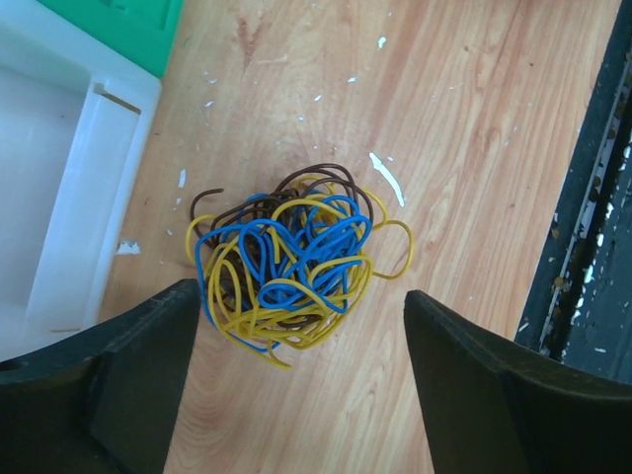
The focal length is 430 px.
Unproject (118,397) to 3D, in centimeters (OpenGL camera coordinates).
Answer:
(-4.0, -3.3, -8.5)

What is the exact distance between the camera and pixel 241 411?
21.9cm

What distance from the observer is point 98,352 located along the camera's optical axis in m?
0.082

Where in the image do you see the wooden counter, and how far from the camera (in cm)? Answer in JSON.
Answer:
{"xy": [469, 118], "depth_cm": 24.3}

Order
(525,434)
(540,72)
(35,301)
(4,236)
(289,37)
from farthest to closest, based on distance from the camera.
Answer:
(540,72) → (289,37) → (4,236) → (35,301) → (525,434)

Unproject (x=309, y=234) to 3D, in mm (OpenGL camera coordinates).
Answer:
(-3, 1, -180)

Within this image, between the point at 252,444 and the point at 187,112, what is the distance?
0.172m

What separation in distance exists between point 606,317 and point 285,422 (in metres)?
0.217

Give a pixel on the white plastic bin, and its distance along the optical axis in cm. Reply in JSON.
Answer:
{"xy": [104, 197], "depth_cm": 16.1}

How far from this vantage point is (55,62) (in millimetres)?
144

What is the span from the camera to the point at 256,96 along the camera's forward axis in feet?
0.691

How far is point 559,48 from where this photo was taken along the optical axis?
256mm

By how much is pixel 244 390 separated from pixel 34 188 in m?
0.139

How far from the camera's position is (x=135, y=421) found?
0.094 m

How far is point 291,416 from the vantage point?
0.226 meters

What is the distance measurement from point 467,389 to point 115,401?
0.074m

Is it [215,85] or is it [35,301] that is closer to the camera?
[35,301]

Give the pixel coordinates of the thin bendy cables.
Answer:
(296,267)

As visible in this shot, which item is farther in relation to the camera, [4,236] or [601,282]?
[601,282]

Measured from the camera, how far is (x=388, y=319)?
0.780 ft
